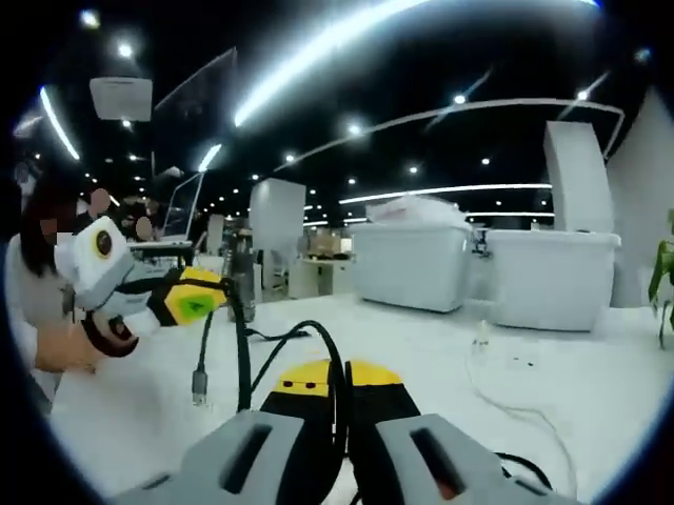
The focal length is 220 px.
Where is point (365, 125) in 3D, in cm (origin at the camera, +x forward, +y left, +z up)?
(307.8, -29.7, 199.2)

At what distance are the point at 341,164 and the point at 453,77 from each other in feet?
10.245

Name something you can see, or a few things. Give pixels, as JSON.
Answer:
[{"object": "cable", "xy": [240, 352]}]

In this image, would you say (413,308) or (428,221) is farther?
(413,308)

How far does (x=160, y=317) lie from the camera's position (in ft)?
0.403

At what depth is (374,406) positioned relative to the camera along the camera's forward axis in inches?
2.49

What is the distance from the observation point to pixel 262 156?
4.108m

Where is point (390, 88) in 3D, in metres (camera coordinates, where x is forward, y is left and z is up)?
(2.232, -0.548, 2.086)

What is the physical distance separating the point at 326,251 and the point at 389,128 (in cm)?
257.1

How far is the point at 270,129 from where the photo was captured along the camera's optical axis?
3244mm

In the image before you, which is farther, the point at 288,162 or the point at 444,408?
the point at 288,162

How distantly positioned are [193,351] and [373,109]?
3337mm

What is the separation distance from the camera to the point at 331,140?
3548mm

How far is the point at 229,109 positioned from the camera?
0.534 metres

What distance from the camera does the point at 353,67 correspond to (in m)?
1.926

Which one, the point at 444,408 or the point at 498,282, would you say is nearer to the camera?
the point at 444,408

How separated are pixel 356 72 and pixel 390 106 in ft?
2.546

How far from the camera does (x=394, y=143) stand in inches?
142.32
